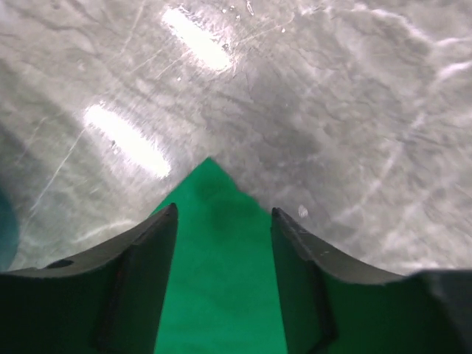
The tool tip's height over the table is four centimetres.
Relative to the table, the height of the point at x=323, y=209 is zero centimetres.
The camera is eighteen centimetres above the table.
